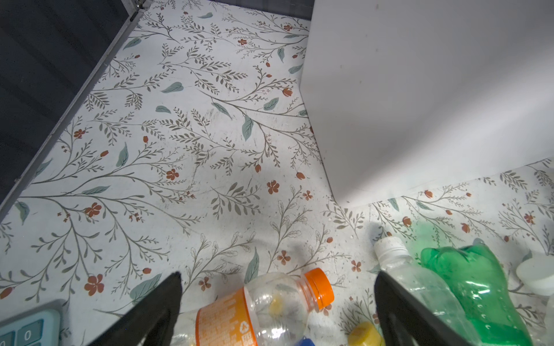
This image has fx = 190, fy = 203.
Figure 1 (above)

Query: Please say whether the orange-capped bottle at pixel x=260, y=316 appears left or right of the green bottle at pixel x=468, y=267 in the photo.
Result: left
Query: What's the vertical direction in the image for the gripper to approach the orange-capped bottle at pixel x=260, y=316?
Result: down
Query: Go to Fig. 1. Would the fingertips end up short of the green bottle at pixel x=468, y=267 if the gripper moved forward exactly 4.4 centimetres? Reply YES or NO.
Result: YES
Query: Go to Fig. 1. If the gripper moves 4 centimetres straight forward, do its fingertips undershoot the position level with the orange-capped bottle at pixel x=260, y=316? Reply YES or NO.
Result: NO
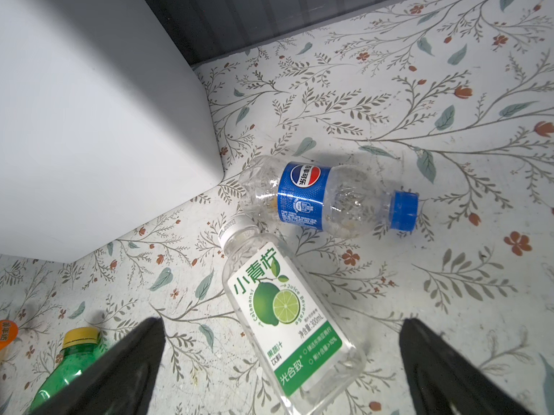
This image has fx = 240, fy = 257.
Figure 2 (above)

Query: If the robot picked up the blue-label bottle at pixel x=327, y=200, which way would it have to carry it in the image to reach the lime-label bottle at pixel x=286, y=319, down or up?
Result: down
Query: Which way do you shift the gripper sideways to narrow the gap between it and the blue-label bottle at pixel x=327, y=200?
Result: right
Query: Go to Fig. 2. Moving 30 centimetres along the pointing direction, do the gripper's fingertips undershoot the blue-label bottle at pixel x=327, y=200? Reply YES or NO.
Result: NO
